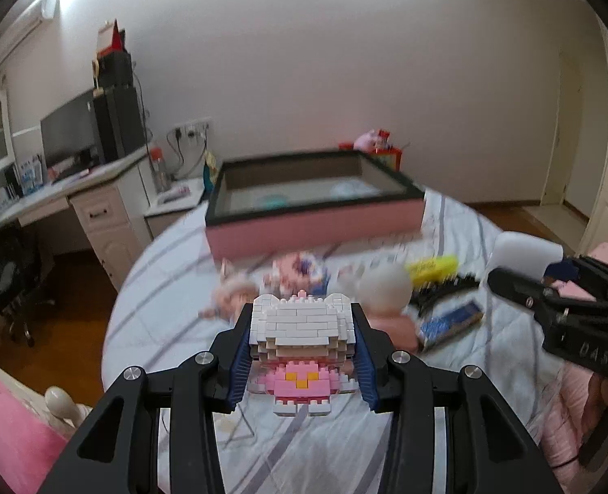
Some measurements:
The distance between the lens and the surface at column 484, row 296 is 8.3 inches.
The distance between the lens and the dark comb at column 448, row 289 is 8.7 inches.
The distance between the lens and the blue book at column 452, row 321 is 7.2 inches.
